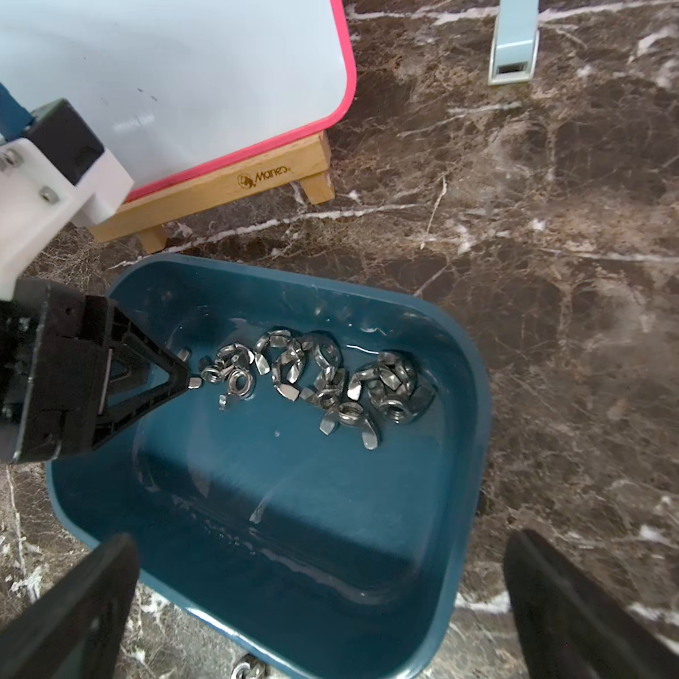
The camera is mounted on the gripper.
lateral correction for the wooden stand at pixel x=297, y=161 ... 1.3 cm to the left
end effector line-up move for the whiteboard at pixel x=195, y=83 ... 7.5 cm to the left / 11.6 cm up
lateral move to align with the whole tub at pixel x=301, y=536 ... 0.9 cm to the left
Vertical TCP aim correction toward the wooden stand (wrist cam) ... up
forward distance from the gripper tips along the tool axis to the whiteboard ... 21.3 cm
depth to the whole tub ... 23.6 cm
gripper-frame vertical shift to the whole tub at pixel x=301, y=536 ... 11.8 cm down
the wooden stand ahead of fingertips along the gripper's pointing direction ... 20.2 cm
